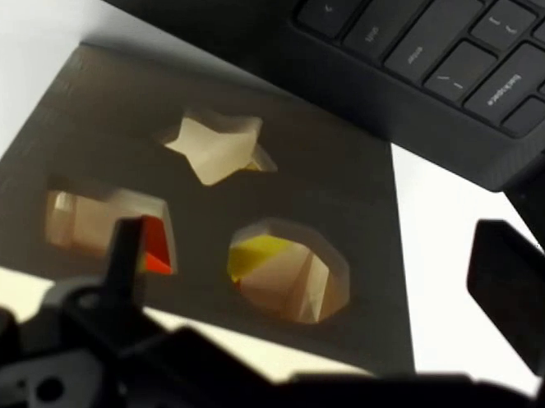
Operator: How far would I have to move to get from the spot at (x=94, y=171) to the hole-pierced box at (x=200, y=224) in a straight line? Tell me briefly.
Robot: Somewhere around 39 mm.
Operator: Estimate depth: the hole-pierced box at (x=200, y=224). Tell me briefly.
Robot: 184 mm or so.
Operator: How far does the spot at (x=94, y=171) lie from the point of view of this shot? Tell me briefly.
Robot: About 188 mm.
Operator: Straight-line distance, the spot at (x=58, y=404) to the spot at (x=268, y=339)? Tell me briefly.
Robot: Just about 60 mm.
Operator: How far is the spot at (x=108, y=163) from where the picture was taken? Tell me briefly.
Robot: Somewhere near 193 mm.
